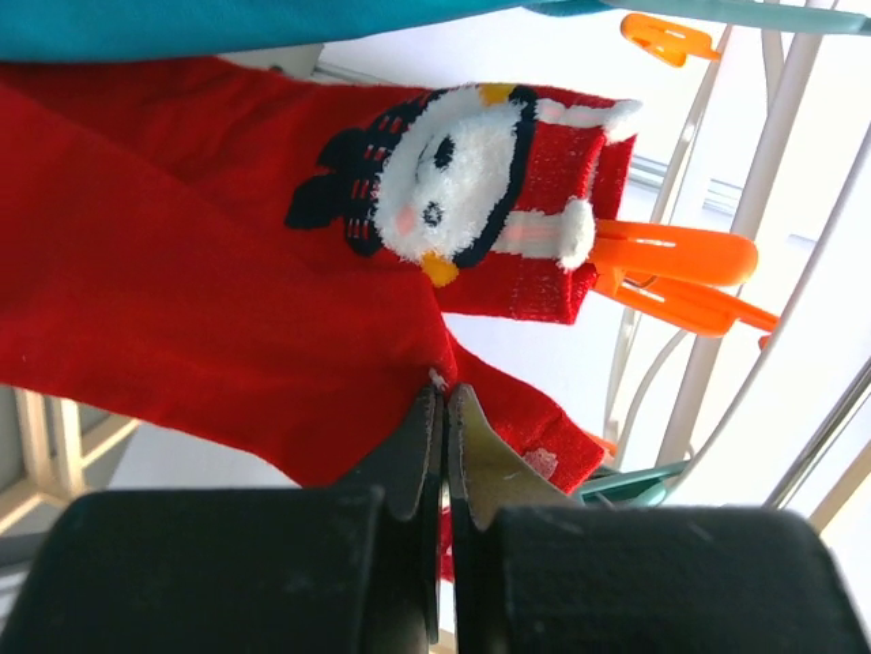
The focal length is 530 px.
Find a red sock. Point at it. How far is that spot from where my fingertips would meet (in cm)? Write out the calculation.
Where the fingertips would meet: pixel (445, 396), depth ≈ 14.9 cm
Red sock: pixel (177, 273), depth ≈ 15.8 cm
Ahead = object depth − fingertip depth = 15.8 − 14.9 = 0.9 cm
Right of the fingertips ≈ -8.0 cm
Down from the fingertips ≈ -3.6 cm
Distance = √(ahead² + right² + down²) = √(0.9² + (-8.0)² + (-3.6)²) = 8.8 cm
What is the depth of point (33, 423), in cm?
46.1
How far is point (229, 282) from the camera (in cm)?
15.7
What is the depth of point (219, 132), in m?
0.175
